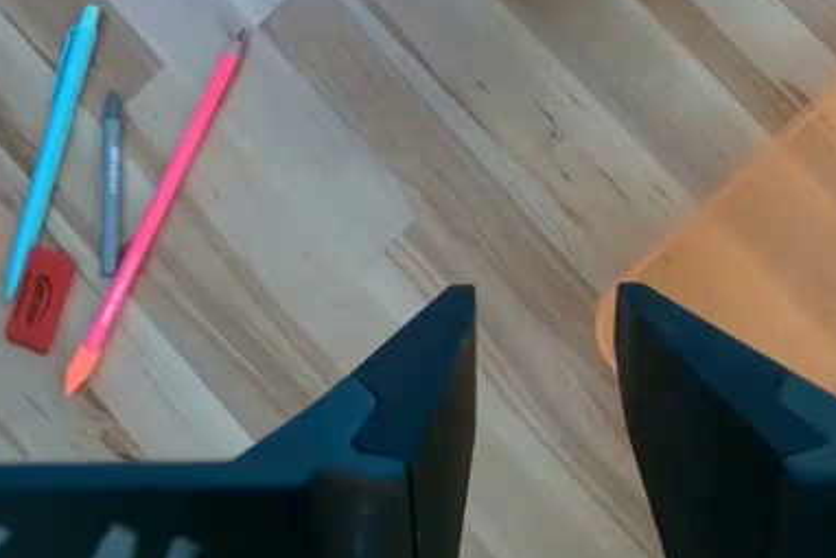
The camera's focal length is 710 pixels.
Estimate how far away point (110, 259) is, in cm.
33.6
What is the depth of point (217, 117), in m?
0.34
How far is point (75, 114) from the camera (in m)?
0.34
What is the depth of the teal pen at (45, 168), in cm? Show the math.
Actual size: about 14.7 cm
Edges: (10, 299), (90, 5)
Size in pixels = sqrt((90 - 10)^2 + (299 - 5)^2) = 305 px
Depth = focal length * actual size / size in pixels = 710 * 14.7 / 305 = 34.2 cm
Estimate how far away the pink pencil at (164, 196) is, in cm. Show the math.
Actual size: about 19.3 cm
Edges: (67, 395), (246, 32)
Size in pixels = sqrt((246 - 67)^2 + (395 - 32)^2) = 405 px
Depth = focal length * actual size / size in pixels = 710 * 19.3 / 405 = 33.8 cm
